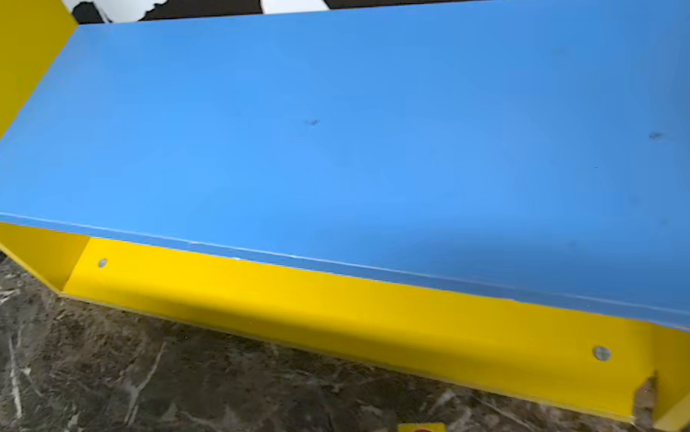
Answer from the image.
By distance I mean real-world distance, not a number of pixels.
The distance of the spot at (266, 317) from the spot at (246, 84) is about 6.8 in.
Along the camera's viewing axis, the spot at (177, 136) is 14.0 in out.
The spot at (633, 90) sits 12.0 in from the camera.
